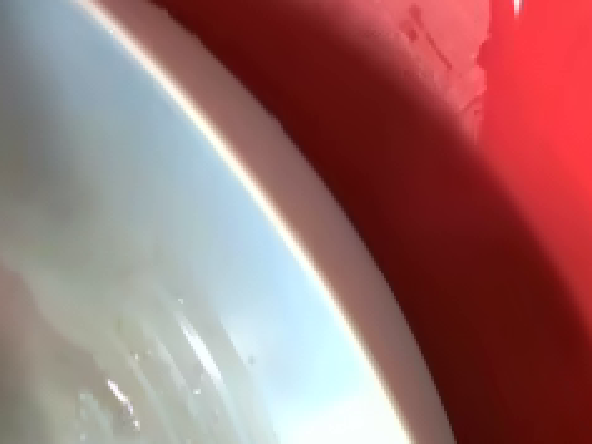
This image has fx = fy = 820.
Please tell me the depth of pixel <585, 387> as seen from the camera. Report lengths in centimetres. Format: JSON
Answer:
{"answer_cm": 8.5}
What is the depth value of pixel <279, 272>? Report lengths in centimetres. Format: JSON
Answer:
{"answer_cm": 10.2}
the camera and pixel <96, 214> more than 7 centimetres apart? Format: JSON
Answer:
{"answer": true}
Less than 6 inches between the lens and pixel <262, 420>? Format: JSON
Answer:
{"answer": true}
